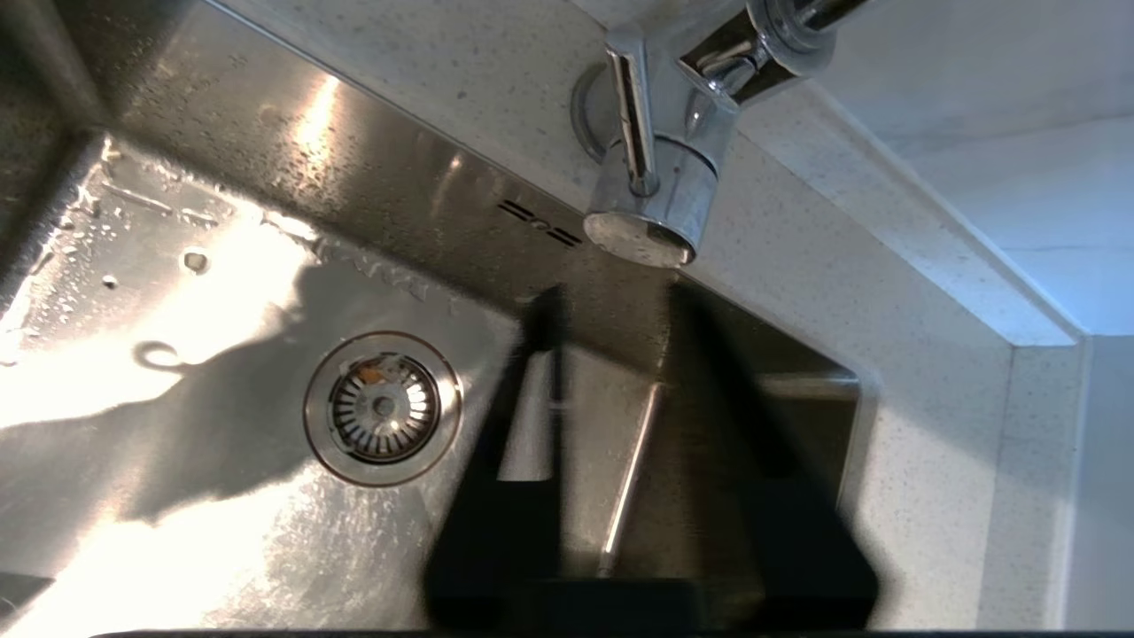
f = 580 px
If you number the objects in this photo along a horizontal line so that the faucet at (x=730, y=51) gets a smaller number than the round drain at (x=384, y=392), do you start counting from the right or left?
right
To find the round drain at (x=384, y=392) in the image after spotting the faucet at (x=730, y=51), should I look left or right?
left
